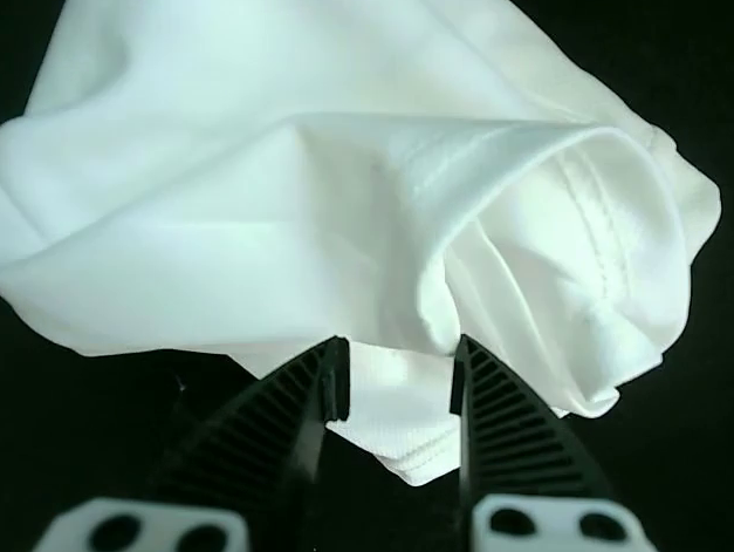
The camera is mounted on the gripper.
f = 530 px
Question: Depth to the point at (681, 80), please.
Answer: 16.0 cm

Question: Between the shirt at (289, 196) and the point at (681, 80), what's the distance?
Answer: 12.3 cm

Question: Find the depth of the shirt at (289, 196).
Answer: 16.5 cm

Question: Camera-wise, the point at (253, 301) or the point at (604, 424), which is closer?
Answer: the point at (253, 301)

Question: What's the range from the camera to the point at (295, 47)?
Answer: 15.5 cm

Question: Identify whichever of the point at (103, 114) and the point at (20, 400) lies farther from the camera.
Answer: the point at (20, 400)

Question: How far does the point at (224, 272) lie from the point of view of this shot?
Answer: 16.8 cm

